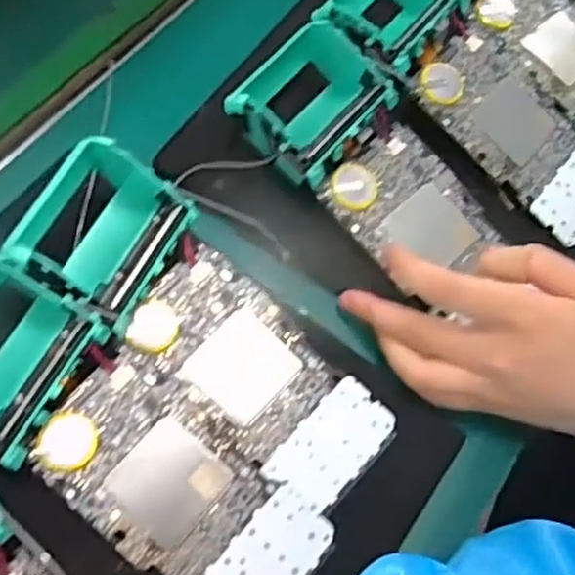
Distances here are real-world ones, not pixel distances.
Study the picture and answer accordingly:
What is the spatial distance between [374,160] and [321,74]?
0.06 meters

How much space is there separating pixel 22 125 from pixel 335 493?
0.797 feet

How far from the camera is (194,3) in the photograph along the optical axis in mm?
446

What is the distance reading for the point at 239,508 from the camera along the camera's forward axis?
12.29 inches

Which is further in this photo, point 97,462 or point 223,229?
point 223,229

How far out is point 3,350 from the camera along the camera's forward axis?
1.058ft

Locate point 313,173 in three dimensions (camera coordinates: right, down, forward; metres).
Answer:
(0.013, -0.056, 0.366)

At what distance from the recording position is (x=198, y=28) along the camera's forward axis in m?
0.44

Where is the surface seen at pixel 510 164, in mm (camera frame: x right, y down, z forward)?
(123, -67, 401)

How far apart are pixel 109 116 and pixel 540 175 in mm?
240

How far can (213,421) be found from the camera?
1.067 ft

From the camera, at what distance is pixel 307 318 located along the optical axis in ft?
1.21

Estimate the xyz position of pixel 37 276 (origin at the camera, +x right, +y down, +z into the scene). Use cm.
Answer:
(-10.3, -0.4, 30.0)

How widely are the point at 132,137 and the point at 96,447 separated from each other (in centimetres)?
16.9

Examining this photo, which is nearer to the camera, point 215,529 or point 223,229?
point 215,529

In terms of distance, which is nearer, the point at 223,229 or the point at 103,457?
the point at 103,457

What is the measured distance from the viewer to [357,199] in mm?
378

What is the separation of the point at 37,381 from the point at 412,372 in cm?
17.0

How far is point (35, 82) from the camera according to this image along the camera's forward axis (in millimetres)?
384

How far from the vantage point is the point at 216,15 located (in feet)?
1.46

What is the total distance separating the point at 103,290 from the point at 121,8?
6.99 inches
